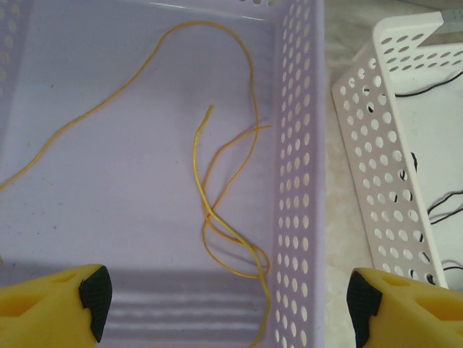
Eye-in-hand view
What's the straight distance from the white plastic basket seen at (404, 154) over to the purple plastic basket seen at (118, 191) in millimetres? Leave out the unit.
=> 223
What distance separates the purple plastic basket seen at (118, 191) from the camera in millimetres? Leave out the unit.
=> 242
